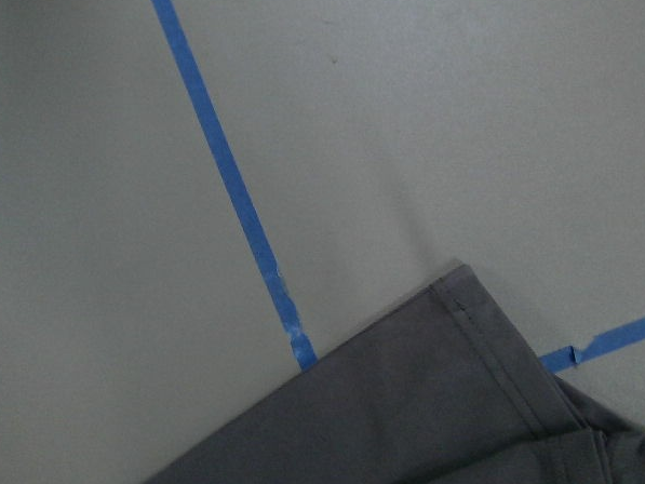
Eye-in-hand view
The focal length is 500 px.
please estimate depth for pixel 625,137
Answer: approx. 24.7cm
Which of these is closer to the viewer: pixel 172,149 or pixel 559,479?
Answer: pixel 559,479
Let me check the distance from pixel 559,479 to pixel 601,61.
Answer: approx. 20.6cm
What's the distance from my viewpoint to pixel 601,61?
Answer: approx. 24.9cm
